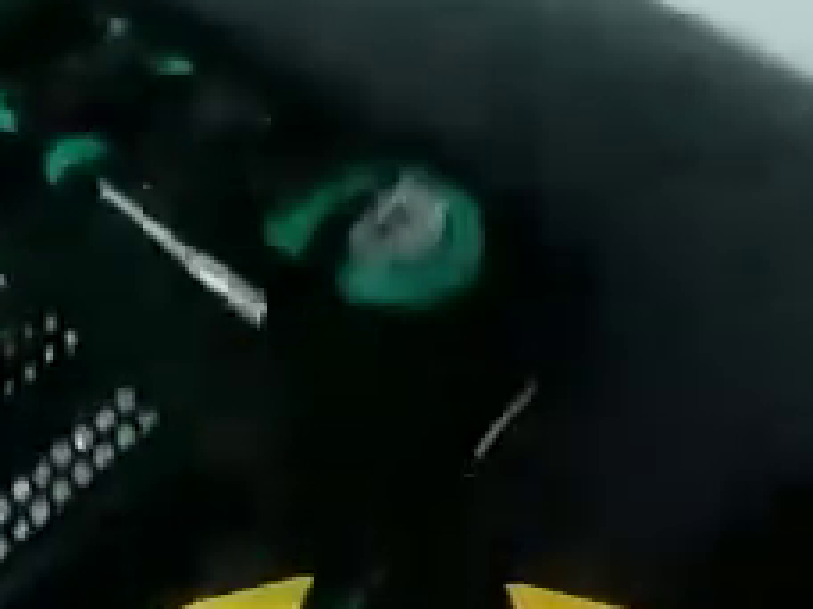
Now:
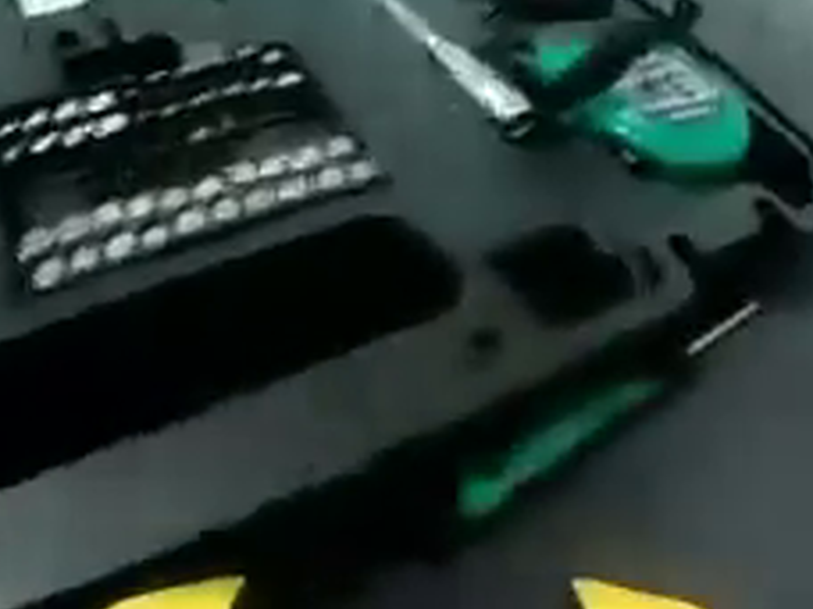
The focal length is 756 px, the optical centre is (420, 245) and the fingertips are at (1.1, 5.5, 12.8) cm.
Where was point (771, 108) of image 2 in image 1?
[504, 195]
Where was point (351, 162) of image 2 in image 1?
[138, 414]
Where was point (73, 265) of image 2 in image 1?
out of view
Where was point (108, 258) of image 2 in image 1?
out of view
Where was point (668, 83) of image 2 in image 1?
[399, 219]
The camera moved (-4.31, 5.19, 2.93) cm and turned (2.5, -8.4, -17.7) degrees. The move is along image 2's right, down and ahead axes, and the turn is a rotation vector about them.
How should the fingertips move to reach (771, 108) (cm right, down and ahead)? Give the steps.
Match in image 1: (504, 195)
Lens distortion: too large to triangulate
Estimated depth ≈ 21.4 cm
Right of the camera ≈ 10.9 cm
Down from the camera ≈ -4.2 cm
Offset = (right, down, depth) - fingertips = (10.9, -4.2, 21.4) - (1.1, 5.5, 12.8) = (9.8, -9.7, 8.6) cm
Between the fingers? no
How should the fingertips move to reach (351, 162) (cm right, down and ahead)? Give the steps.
Match in image 1: (138, 414)
Lens distortion: significant, but it mostly cancels in the depth
With the camera's turn undone = (138, 414) rotated by (-2.5, 8.4, 17.7) degrees = (214, 366)
Parallax in y = 366 - 162 = 204 px
Pixels from centre = 366 - 245 = 121 px
Depth = (focal length × move down - pixels from centre × move ahead) / parallax = (756 × 5.19 - 121 × 2.93) / 204 = (3923.64 - 354.53) / 204 = 3569.11 / 204 = 17.5 cm
Right of the camera = (x - centre x) × depth / focal length = (351 - 420) × 17.5 / 756 = -1.6 cm
Down from the camera = (y - centre y) × depth / focal length = (162 - 245) × 17.5 / 756 = -1.9 cm
Offset = (right, down, depth) - fingertips = (-1.6, -1.9, 17.5) - (1.1, 5.5, 12.8) = (-2.7, -7.4, 4.7) cm
Between the fingers? no
